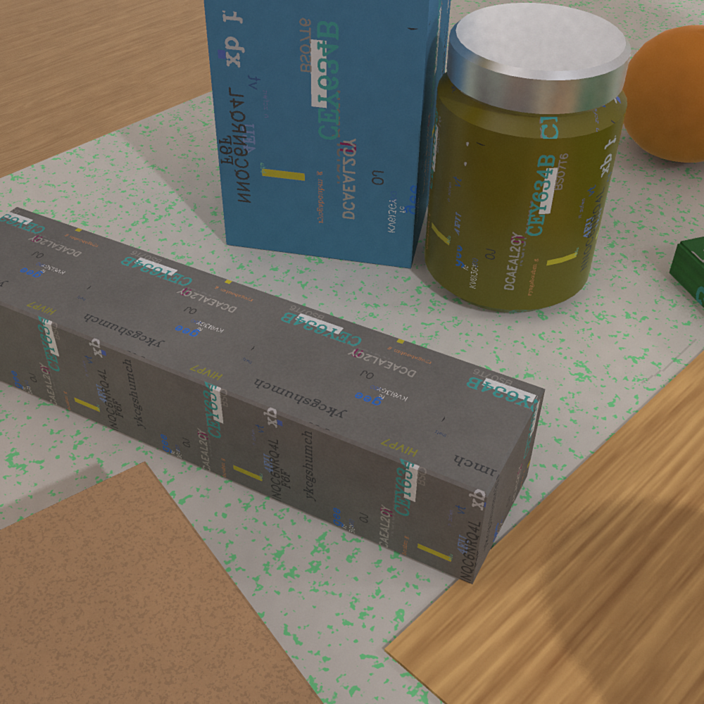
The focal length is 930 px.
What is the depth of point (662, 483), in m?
0.279
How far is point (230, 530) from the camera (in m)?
0.265
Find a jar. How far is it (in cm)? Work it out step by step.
Position in the image: (524, 153)
Edge pixels: (434, 137), (610, 176)
Apparent size = √((610 - 434)² + (176 - 137)²) = 180 px
True size ≈ 6.1 cm
Depth = focal length × true size / apparent size = 930 × 6.1 / 180 = 31.5 cm
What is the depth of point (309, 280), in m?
0.354
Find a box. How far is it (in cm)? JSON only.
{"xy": [267, 391], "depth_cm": 25.2}
